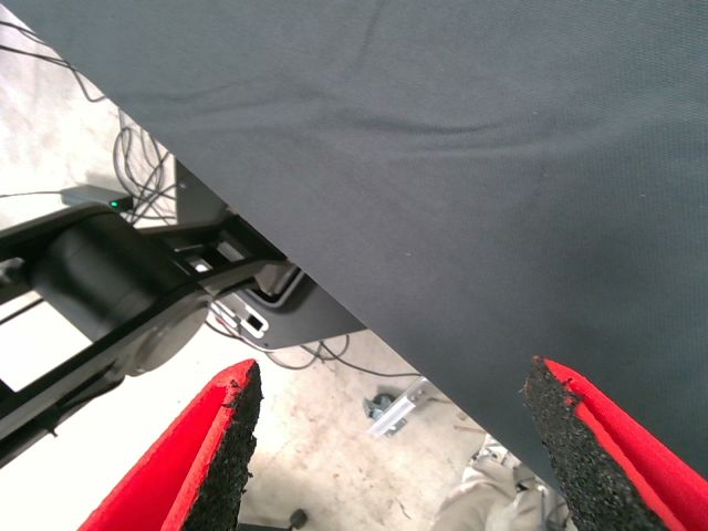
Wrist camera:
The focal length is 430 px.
Seen from the camera, the spot at <352, 108> lies at a depth of 15.7 cm.
The depth of the spot at <205, 256> is 76.4 cm.
The photo places the spot at <684, 27> at a depth of 11.5 cm.
In terms of distance to the camera, between the spot at <375, 441> and the spot at <222, 291> the larger belongs to the spot at <375, 441>.
The range offset of the spot at <185, 288> beyond the spot at <20, 437> is 11.6 cm.
From the spot at <205, 256> to the spot at <20, 437> it is 43.4 cm.
Taking depth into account, the spot at <185, 288> and the spot at <352, 108> are 38.6 cm apart.
Measured point to point, the spot at <684, 27> and the spot at <222, 291> are 66.2 cm apart.
